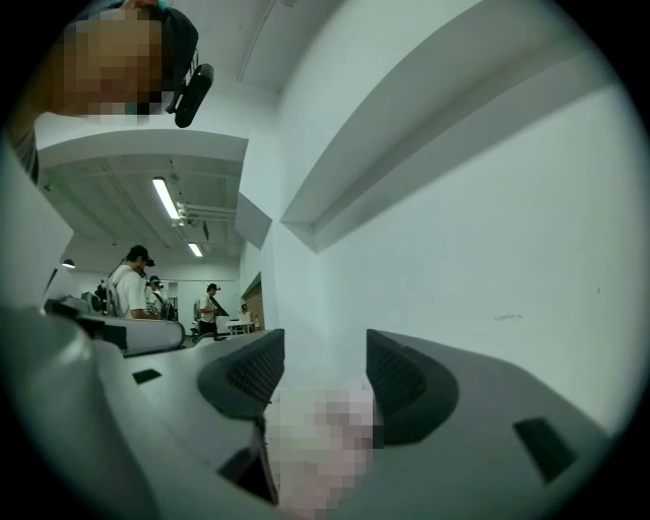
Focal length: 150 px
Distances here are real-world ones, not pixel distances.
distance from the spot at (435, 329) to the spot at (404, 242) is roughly 0.20 m
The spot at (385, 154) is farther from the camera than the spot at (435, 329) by 0.10 m.
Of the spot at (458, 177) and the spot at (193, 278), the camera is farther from the spot at (193, 278).
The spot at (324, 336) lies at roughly 0.58 m from the camera.
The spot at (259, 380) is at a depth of 0.07 m.
